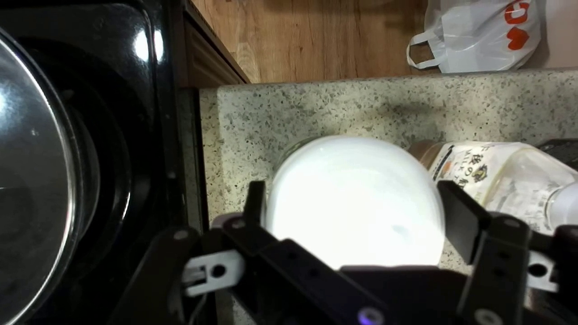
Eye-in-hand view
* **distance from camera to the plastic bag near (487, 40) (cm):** 99.8
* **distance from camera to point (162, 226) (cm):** 30.4
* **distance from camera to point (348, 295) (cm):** 7.5
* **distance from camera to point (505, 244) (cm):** 9.8
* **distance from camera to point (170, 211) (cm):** 30.3
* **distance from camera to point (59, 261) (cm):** 22.8
